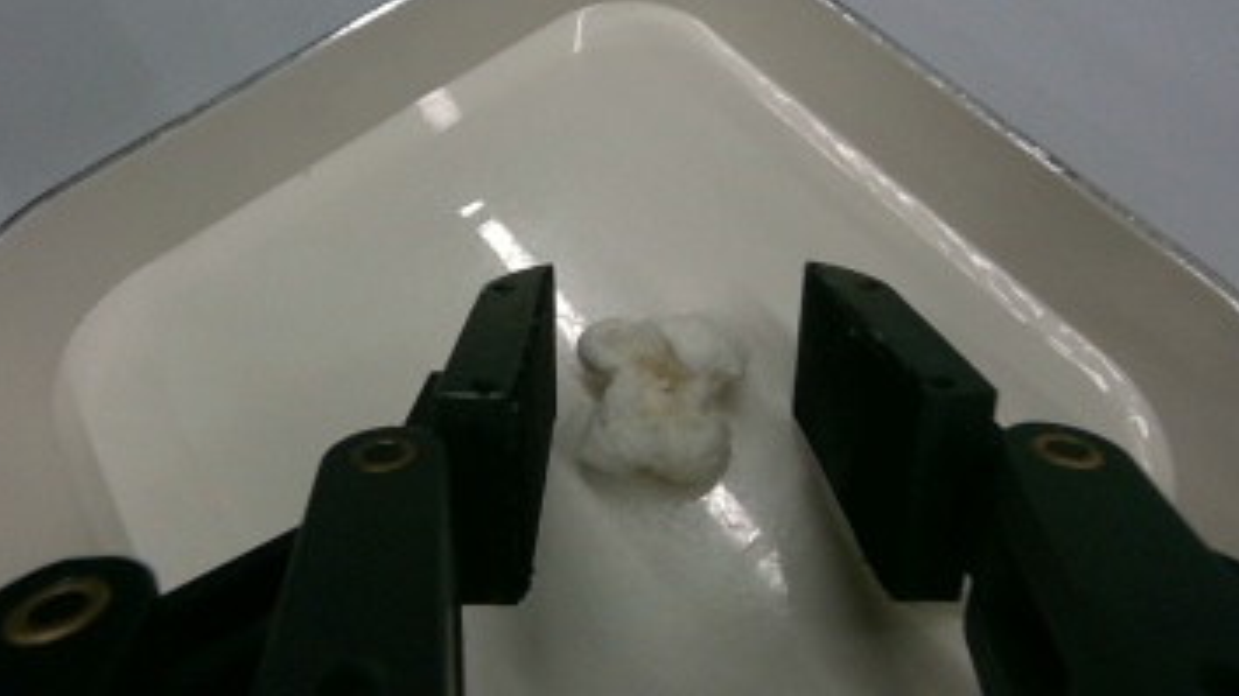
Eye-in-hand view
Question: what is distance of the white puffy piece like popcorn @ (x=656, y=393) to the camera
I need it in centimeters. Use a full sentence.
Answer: The z-distance from the camera to the white puffy piece like popcorn @ (x=656, y=393) is 10 centimeters.

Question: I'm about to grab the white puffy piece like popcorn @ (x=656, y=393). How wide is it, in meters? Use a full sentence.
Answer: The true width of the white puffy piece like popcorn @ (x=656, y=393) is 0.02 meters.

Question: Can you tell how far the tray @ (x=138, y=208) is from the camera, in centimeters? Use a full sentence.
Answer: The distance from the camera to the tray @ (x=138, y=208) is 13 centimeters.

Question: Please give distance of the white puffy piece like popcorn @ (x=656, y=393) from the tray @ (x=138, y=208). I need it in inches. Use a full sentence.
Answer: The distance separating the white puffy piece like popcorn @ (x=656, y=393) and the tray @ (x=138, y=208) is roughly 4 inches.

